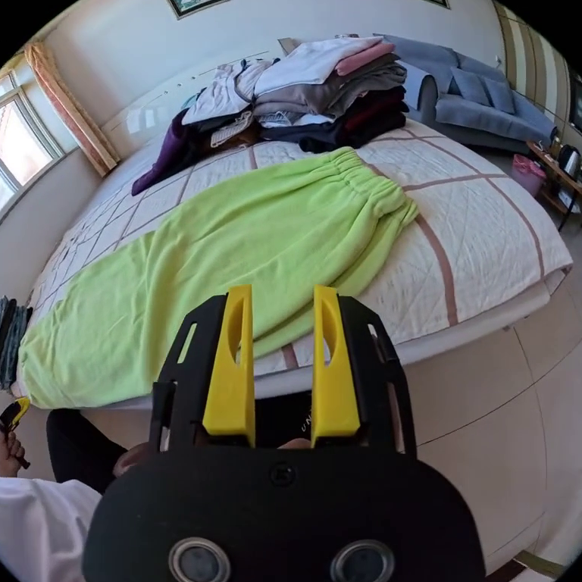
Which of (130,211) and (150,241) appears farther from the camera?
(130,211)

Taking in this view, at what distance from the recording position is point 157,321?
0.249 m

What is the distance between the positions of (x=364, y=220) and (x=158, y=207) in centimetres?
49.8

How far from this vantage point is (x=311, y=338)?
215 mm

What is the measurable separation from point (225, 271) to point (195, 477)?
0.769 feet

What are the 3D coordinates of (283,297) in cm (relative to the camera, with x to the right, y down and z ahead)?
(-0.7, 0.6, 21.6)

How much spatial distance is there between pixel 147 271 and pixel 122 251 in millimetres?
140

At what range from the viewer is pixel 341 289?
201mm

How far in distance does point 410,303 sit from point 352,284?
6.9 cm

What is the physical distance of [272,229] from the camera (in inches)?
10.39

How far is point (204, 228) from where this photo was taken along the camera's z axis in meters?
0.304

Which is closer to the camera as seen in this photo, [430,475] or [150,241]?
[430,475]

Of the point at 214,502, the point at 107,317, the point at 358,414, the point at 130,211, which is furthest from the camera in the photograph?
the point at 130,211

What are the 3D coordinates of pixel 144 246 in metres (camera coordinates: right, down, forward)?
(-0.270, -0.089, 0.336)

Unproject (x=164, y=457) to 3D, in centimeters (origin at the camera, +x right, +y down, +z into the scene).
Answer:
(-3.5, 4.5, 4.0)

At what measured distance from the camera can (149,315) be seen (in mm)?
250

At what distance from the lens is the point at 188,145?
1.683ft

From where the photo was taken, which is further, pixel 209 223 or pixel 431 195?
pixel 209 223

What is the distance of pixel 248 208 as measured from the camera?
0.298 metres

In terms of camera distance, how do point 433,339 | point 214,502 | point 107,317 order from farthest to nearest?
1. point 107,317
2. point 433,339
3. point 214,502

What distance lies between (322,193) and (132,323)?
326 mm

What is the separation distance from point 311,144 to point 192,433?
0.503 m

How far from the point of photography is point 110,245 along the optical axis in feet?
1.438
